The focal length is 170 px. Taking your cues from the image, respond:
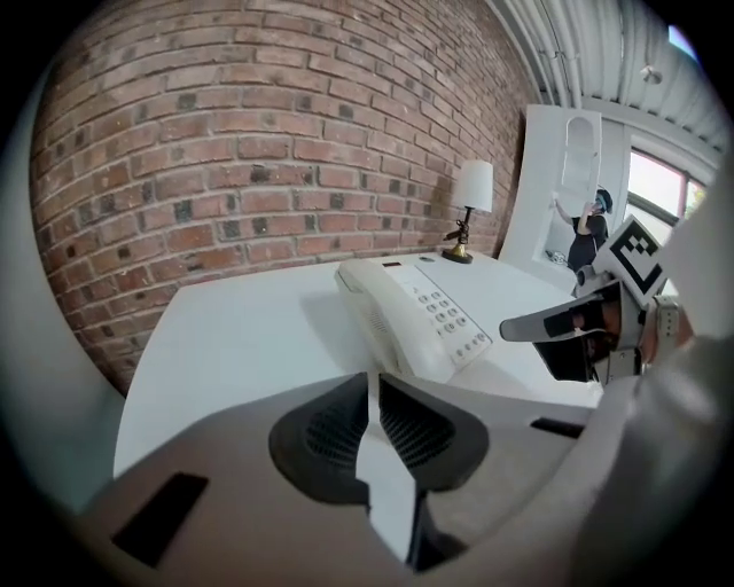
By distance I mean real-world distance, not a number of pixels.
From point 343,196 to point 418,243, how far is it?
358mm

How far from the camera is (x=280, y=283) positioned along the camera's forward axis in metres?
0.35

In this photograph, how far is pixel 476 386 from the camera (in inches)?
7.04

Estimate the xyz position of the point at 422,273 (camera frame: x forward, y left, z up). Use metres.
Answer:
(0.302, -0.094, 0.030)

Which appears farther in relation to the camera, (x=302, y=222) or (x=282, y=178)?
(x=302, y=222)

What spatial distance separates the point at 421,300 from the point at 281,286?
0.929 feet

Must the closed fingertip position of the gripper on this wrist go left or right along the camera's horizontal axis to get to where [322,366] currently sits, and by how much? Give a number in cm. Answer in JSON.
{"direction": "left", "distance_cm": 6.4}

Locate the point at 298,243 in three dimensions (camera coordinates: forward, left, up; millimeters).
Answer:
(416, 181, 119)

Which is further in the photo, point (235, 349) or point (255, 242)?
point (255, 242)

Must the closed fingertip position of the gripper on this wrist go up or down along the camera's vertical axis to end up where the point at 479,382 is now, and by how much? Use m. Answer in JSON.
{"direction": "down", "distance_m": 0.065}

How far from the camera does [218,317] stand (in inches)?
9.30

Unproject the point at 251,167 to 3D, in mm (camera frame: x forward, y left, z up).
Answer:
(277, 248, 257)

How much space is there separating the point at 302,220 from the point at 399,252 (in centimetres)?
36.2

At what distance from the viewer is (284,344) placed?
0.21 meters

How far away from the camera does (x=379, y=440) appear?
0.13 meters

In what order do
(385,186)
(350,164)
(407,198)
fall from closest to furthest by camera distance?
(350,164) < (385,186) < (407,198)

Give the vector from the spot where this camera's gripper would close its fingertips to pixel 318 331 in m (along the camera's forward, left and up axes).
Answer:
(0.135, 0.084, -0.008)

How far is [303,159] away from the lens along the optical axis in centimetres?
32.7

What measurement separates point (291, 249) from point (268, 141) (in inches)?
10.07

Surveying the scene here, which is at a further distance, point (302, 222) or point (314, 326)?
point (302, 222)

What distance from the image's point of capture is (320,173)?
36.3cm

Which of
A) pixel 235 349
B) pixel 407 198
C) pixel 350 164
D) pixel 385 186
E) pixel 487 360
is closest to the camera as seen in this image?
pixel 235 349

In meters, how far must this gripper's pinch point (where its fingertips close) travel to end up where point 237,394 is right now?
0.16

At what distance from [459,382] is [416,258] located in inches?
18.70

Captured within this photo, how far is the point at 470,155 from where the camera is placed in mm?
599

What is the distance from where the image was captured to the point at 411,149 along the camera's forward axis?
0.45 meters

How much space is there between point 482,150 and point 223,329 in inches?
45.37
